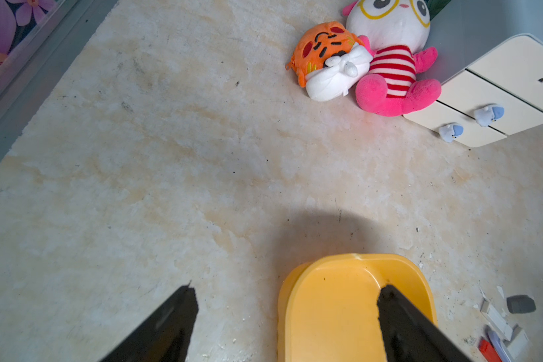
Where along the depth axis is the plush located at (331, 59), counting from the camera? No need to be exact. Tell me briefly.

The plush located at (331, 59) sits about 27 cm away.

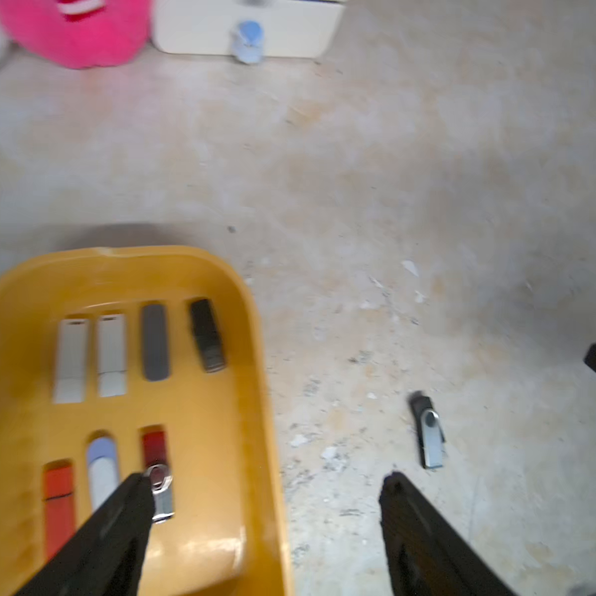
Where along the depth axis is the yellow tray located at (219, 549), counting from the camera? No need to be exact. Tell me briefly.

The yellow tray located at (219, 549) sits about 24 cm away.

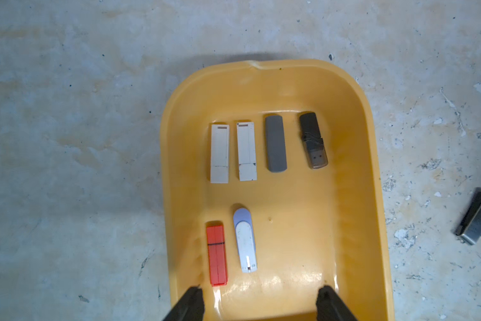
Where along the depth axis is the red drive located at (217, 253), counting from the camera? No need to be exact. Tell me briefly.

The red drive located at (217, 253) sits about 21 cm away.

